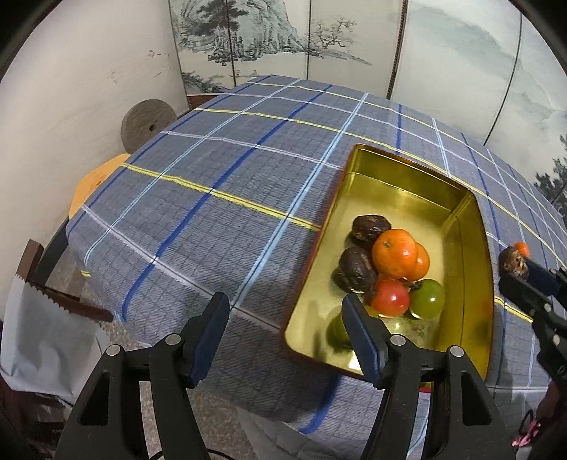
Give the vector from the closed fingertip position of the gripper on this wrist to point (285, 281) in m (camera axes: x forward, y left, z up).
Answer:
(0.061, -0.001, -0.003)

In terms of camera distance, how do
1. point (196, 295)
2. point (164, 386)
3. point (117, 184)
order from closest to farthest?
point (164, 386)
point (196, 295)
point (117, 184)

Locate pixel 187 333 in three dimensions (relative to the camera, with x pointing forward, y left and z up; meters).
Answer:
(0.076, 0.039, -0.038)

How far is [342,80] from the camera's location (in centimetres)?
81.2

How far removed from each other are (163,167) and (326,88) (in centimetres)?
48.0

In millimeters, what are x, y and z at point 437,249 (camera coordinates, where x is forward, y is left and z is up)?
(207, -177, -12)

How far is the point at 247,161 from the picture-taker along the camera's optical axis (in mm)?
287

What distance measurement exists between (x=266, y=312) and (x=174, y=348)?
11.4 cm

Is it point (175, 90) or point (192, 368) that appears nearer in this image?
point (192, 368)

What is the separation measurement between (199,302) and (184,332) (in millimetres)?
110

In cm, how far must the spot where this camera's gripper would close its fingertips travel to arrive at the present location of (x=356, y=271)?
6.5

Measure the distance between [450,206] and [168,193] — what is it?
38.2cm

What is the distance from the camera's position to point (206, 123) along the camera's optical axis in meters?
0.364

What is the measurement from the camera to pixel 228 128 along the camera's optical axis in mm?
347

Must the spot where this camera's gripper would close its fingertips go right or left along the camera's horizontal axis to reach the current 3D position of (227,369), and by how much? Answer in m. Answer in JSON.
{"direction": "left", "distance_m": 0.045}

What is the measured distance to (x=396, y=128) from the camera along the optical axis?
1.203 ft

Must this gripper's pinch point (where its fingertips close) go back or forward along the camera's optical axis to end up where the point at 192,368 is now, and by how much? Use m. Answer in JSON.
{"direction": "back", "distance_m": 0.070}

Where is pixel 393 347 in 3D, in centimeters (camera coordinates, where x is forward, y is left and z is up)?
(6.9, -4.2, -4.2)

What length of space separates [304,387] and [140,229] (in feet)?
0.796

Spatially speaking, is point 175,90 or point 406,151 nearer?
point 406,151

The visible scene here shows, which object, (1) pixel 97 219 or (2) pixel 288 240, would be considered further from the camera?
(1) pixel 97 219

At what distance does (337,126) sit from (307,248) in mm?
268

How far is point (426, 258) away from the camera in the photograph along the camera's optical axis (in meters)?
0.169

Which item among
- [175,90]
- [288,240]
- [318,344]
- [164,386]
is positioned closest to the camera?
[164,386]

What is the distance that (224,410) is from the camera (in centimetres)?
57.1

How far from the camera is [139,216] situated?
0.770 feet

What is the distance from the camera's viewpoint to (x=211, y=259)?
0.203 meters
